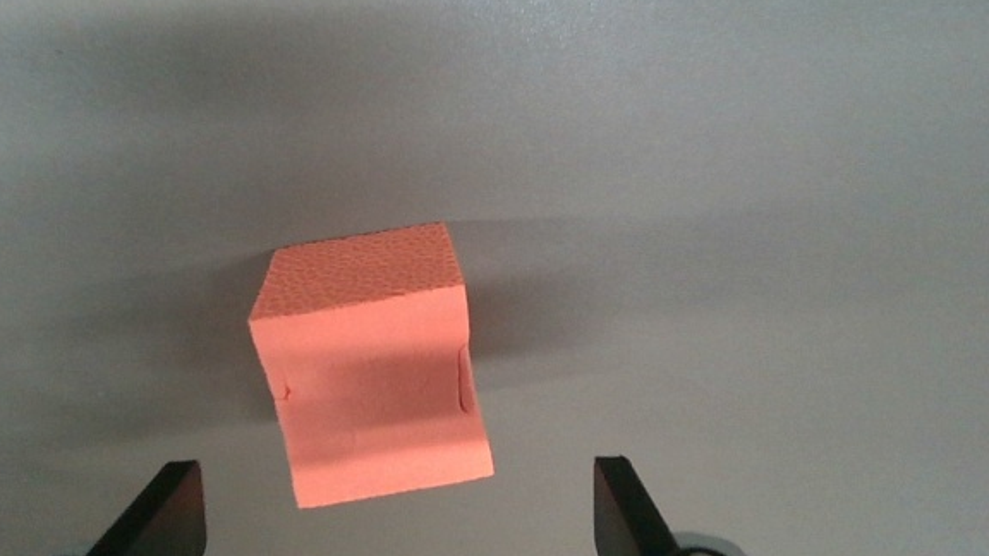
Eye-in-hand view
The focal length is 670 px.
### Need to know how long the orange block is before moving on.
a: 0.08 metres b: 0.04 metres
a

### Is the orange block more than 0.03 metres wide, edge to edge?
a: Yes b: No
a

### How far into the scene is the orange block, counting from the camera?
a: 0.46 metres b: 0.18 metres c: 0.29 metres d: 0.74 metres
b

